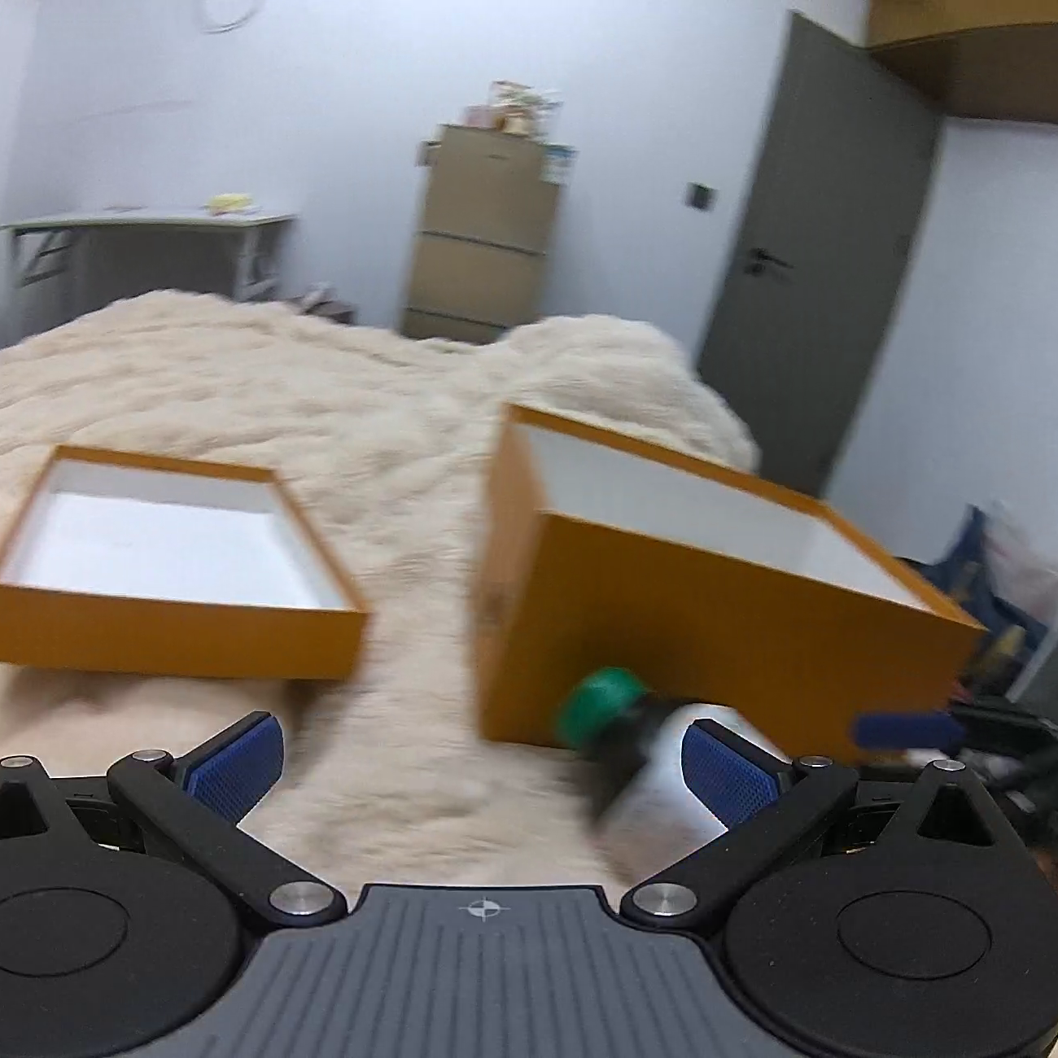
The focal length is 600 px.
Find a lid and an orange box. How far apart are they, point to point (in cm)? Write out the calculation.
Lid: pixel (605, 692), depth ≈ 22.1 cm
Orange box: pixel (130, 563), depth ≈ 37.4 cm
Offset in the image plane ≈ 30.2 cm
Depth offset = 37.4 − 22.1 = 15.3 cm
Total distance = √(offset in the image plane² + depth offset²) = √(30.2² + 15.3²) = 33.9 cm
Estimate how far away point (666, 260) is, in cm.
182.7
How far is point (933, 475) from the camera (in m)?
1.57
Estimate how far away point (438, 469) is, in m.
0.54
